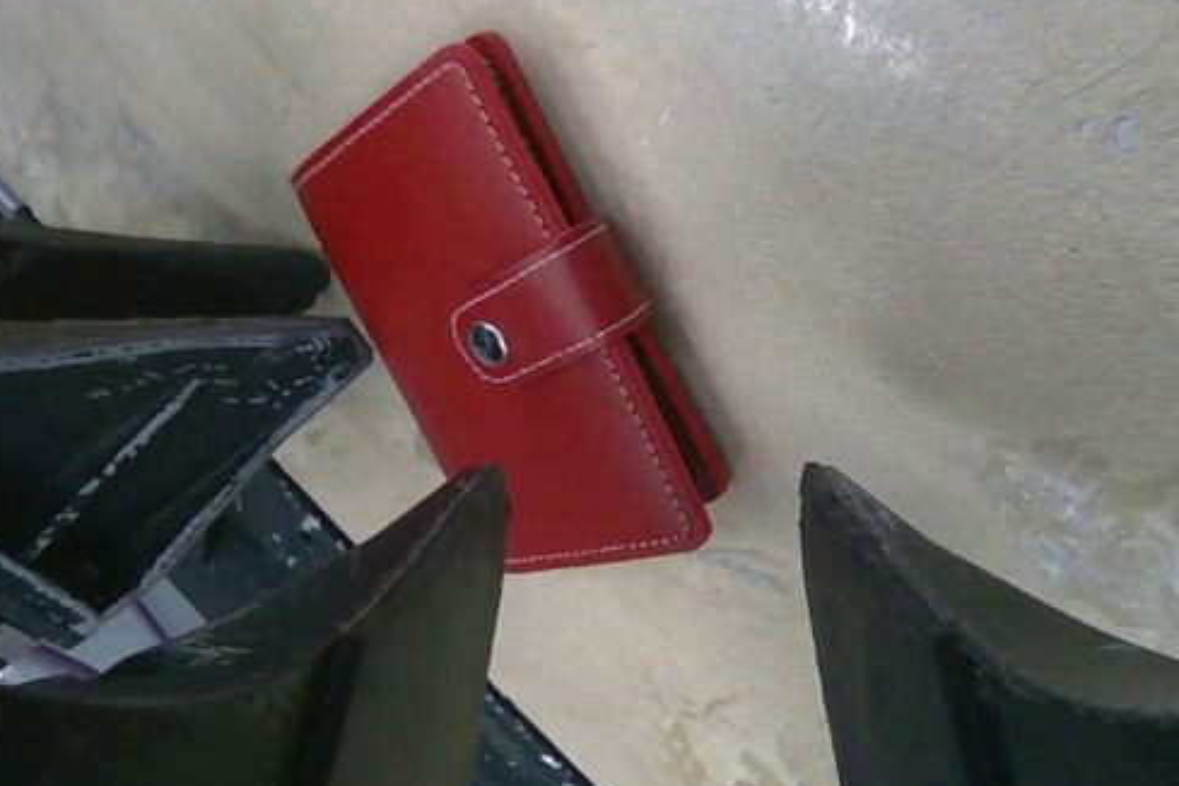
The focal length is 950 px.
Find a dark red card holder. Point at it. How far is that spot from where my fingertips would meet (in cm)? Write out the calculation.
Where the fingertips would meet: pixel (649, 485), depth ≈ 14.9 cm
Dark red card holder: pixel (502, 302), depth ≈ 18.0 cm
Forward = object depth − fingertip depth = 18.0 − 14.9 = 3.1 cm
Right of the fingertips ≈ -2.8 cm
Down from the fingertips ≈ -3.1 cm
Distance = √(forward² + right² + down²) = √(3.1² + (-2.8)² + (-3.1)²) = 5.2 cm
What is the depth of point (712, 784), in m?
0.248
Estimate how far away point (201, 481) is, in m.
0.205
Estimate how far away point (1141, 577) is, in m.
0.152
